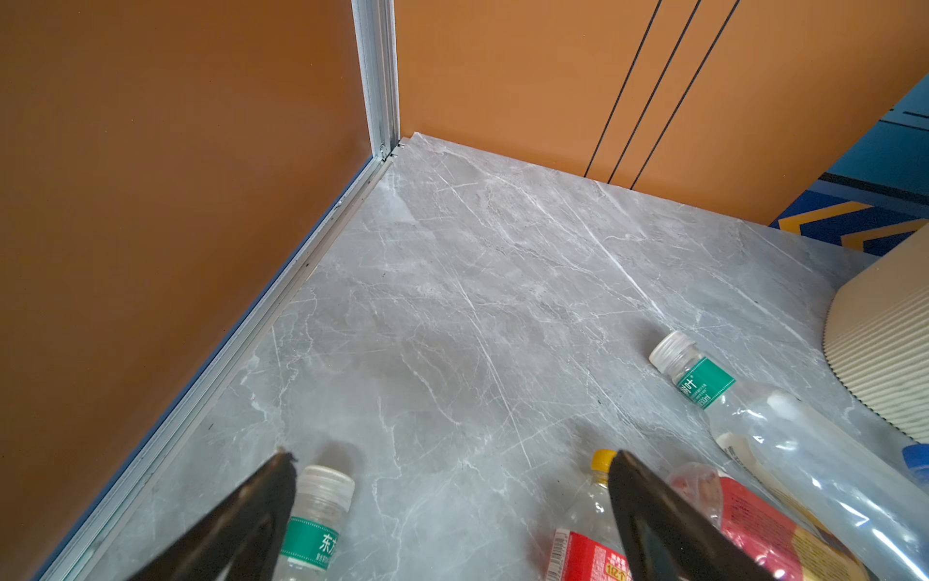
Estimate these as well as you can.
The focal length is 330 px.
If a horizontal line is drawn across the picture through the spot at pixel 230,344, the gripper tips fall below it.
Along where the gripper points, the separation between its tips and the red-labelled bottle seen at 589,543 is 5 cm.
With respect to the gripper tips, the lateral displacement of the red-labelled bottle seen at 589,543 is 8 cm right.
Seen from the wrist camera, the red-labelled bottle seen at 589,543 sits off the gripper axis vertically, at 13 cm down.
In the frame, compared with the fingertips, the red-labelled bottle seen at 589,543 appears lower.
